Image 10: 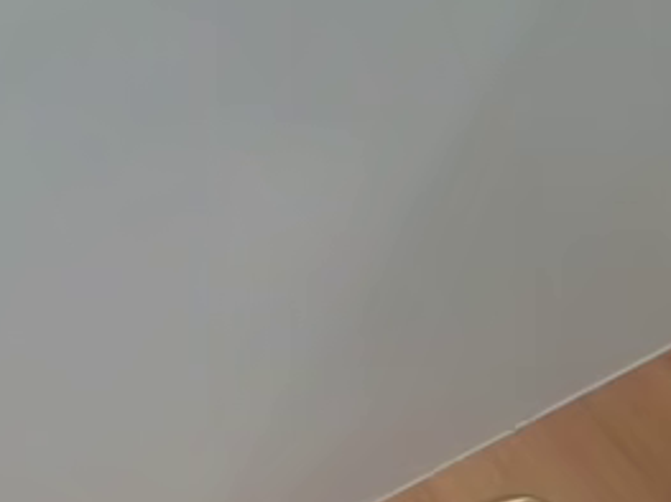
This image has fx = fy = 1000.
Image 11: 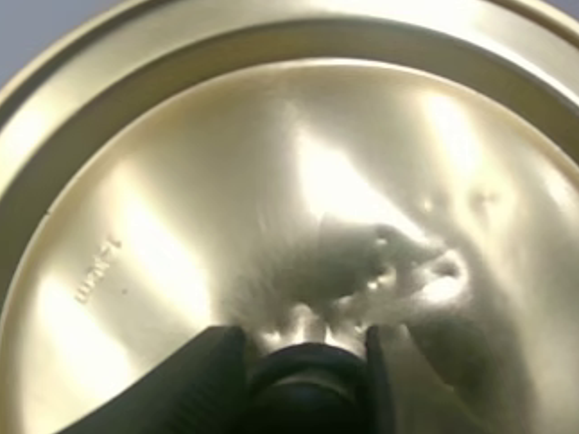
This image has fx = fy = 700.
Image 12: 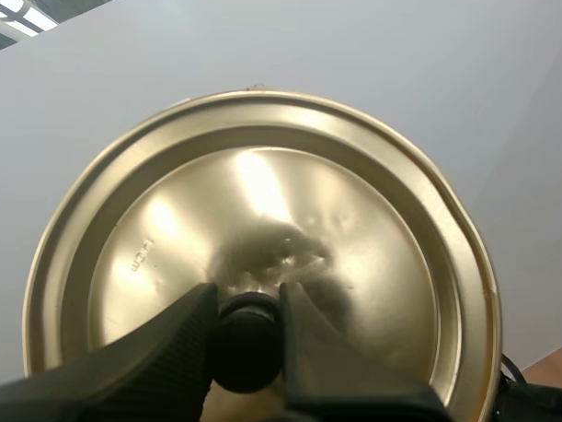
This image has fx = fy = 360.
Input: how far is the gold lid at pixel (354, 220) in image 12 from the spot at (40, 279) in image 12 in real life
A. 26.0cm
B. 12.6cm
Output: B
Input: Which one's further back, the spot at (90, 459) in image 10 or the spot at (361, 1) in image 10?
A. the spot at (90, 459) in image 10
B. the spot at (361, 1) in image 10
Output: A
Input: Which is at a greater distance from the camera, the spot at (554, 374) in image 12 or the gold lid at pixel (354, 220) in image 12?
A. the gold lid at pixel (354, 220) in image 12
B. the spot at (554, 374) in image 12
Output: B
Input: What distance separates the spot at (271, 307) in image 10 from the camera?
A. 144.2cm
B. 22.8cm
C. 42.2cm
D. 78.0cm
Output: C
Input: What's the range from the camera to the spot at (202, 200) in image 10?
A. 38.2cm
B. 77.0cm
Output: A
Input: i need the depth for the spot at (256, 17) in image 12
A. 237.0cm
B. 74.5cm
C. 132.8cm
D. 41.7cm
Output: D
